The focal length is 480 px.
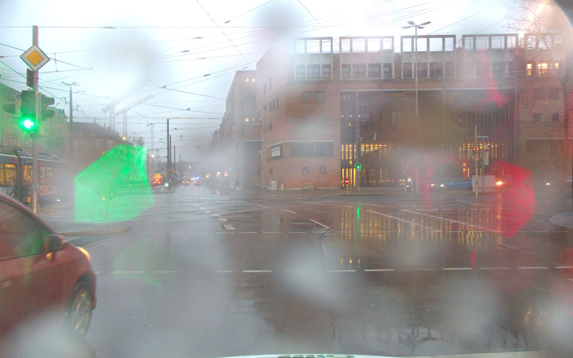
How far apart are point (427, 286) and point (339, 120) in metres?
30.6

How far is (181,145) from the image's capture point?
57.1 meters

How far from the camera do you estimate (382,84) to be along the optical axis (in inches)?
2609

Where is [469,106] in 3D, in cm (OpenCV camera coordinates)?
(2337, -875, 6303)

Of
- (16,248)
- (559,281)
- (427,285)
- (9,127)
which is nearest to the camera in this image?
(16,248)

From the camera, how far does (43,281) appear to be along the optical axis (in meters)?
3.65

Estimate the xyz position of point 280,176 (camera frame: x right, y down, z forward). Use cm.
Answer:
(-160, 3, 7003)

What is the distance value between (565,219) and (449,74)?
178ft

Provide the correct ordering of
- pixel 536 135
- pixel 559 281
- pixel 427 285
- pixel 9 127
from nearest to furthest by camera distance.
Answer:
pixel 559 281, pixel 9 127, pixel 427 285, pixel 536 135

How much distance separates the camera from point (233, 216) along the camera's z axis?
78781mm

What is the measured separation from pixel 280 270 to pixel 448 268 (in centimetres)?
289

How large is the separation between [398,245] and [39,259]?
40.6 metres

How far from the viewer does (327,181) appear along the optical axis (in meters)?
66.6

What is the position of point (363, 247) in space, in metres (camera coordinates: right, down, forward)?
(1.62, 1.53, 10.76)

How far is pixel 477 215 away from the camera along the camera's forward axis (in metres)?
32.0

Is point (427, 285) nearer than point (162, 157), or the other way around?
point (427, 285)

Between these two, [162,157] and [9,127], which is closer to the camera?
[9,127]

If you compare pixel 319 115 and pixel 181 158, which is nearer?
pixel 181 158

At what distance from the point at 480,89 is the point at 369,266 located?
6366cm

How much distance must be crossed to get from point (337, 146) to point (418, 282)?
92.7 feet

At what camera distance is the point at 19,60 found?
33.0 ft

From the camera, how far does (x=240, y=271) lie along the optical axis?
25.8 feet

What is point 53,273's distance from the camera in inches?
148
